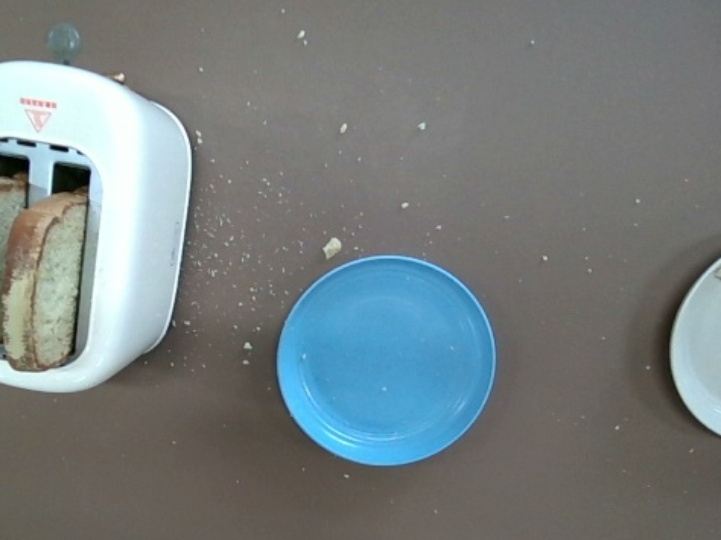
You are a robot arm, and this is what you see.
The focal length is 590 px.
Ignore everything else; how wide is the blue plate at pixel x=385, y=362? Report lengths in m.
~0.198 metres

